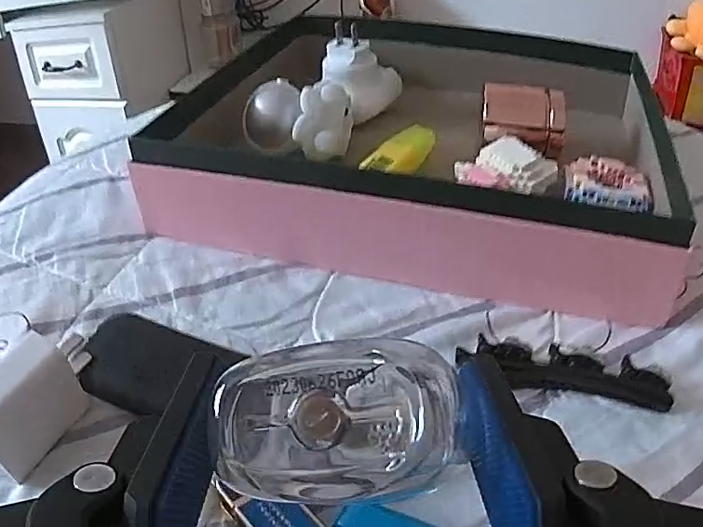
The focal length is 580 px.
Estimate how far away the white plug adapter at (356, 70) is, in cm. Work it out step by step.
Real size: about 5.8 cm
Opposite edges: (335, 40), (384, 110)
Size in the image = sqrt((384 - 335)^2 + (110 - 40)^2) = 85 px
Distance from the camera = focal length * real size / size in the image = 580 * 5.8 / 85 = 39.6 cm
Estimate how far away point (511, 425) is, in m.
0.088
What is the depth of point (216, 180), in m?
0.270
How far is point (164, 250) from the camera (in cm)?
29.4
